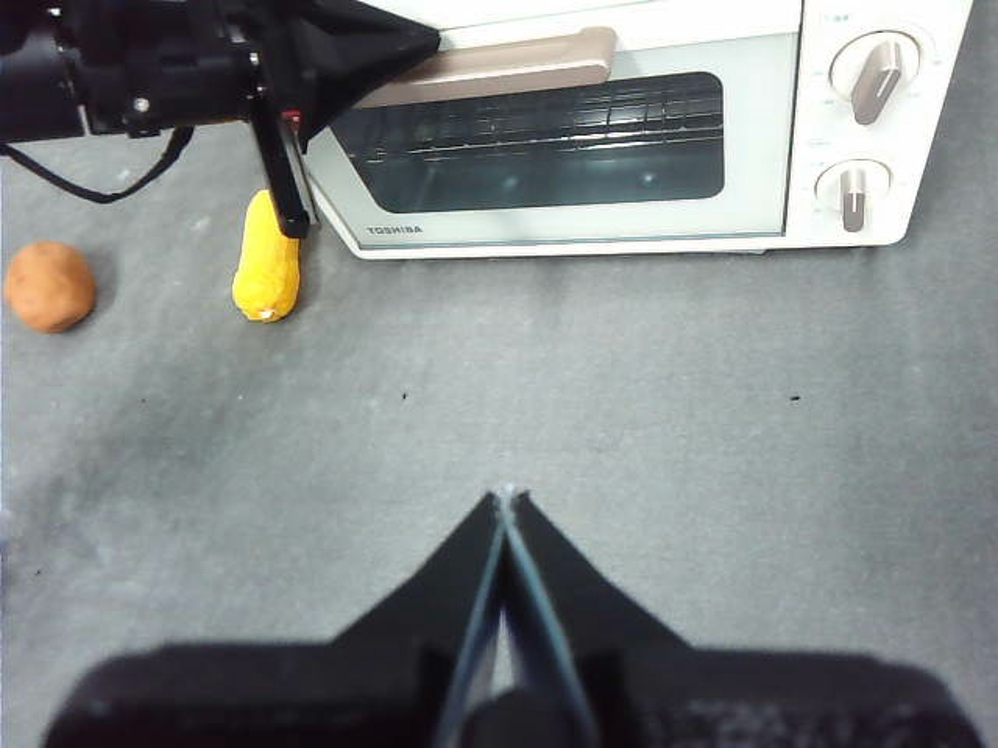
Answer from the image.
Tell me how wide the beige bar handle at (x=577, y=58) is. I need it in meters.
0.023 m.
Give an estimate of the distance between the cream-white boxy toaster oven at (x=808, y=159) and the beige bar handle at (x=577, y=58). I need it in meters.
0.140 m.
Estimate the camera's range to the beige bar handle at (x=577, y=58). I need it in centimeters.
31.8 cm.
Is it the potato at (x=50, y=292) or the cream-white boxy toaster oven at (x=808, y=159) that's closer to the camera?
The cream-white boxy toaster oven.
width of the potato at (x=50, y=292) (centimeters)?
6.7 cm.
